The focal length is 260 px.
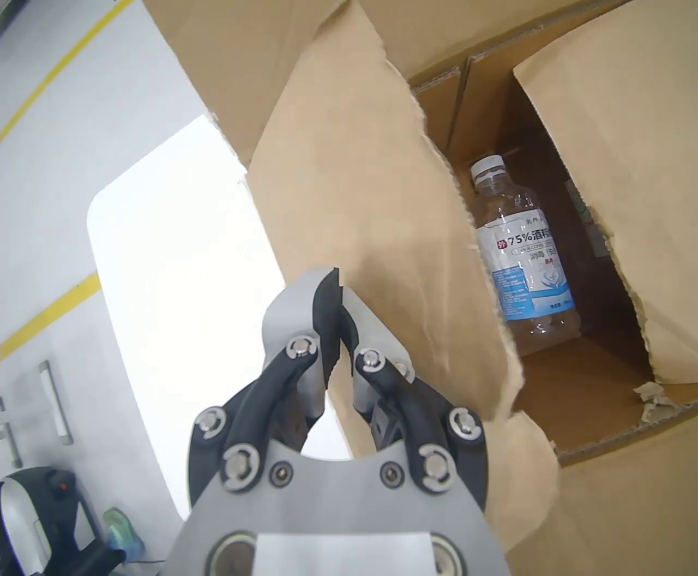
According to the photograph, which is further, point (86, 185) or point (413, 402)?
point (86, 185)

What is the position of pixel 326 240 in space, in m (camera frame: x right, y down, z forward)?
(-0.008, -0.030, 0.161)

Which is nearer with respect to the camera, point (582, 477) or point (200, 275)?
point (582, 477)

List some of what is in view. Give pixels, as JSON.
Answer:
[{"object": "clear bottle", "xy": [521, 262]}]

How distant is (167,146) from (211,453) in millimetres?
481

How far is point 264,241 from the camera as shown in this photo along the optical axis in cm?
35.3

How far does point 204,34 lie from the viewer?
5.52 inches

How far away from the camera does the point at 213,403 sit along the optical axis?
37.0 cm

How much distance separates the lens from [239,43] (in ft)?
0.47

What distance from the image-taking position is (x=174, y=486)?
388mm

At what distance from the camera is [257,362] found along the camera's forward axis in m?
0.35

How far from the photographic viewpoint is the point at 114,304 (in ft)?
1.37

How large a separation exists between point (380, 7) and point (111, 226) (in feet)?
1.64

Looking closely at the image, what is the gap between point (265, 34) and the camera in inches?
5.56

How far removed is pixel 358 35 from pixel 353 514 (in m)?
0.20

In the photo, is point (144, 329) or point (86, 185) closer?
point (144, 329)

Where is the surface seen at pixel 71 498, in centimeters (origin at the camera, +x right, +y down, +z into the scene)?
(-141.6, 110.2, 119.8)

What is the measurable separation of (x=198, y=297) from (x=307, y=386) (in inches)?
13.66
